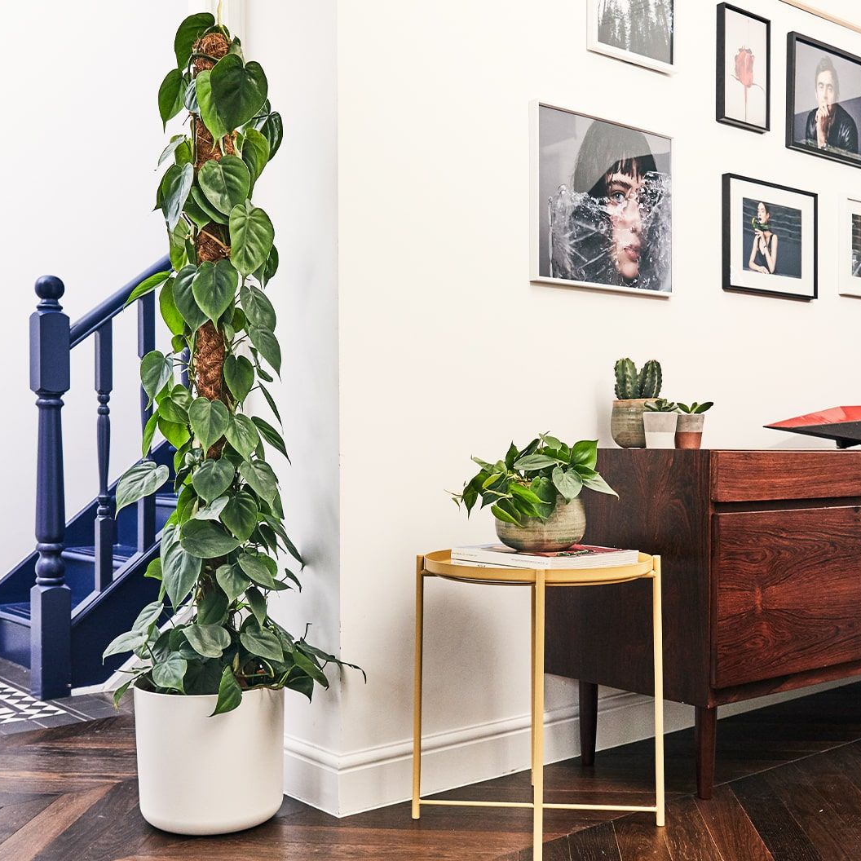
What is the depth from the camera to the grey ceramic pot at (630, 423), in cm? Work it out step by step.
Edge pixels: (633, 399), (633, 448)
Real size across the view ~ 11.6 cm
Size in the image = 448 - 399 = 49 px
Focal length ~ 1080 px
Depth = focal length * real size / size in the image = 1080 * 11.6 / 49 = 255.7 cm
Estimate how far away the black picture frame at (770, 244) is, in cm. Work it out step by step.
Edge pixels: (769, 182), (769, 295)
Real size across the view ~ 31.2 cm
Size in the image = 295 - 182 = 113 px
Depth = focal length * real size / size in the image = 1080 * 31.2 / 113 = 298.2 cm
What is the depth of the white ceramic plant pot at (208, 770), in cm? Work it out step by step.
Edge pixels: (136, 760), (283, 760)
Real size across the view ~ 28.1 cm
Size in the image = 283 - 136 = 147 px
Depth = focal length * real size / size in the image = 1080 * 28.1 / 147 = 206.4 cm
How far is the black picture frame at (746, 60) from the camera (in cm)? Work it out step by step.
Edge pixels: (743, 9), (742, 127)
Real size across the view ~ 32.1 cm
Size in the image = sqrt((743 - 742)**2 + (127 - 9)**2) = 118 px
Depth = focal length * real size / size in the image = 1080 * 32.1 / 118 = 293.8 cm
